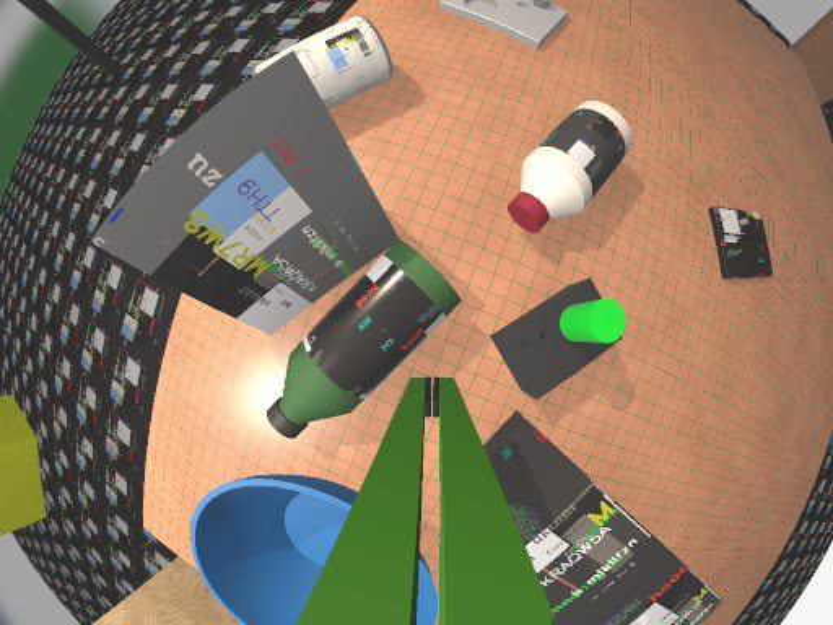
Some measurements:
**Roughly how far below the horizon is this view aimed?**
85°

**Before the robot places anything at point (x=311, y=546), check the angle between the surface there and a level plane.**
0°

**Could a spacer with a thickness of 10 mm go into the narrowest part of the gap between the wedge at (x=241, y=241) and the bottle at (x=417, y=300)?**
yes

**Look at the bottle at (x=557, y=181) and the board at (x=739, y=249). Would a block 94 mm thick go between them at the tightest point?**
yes

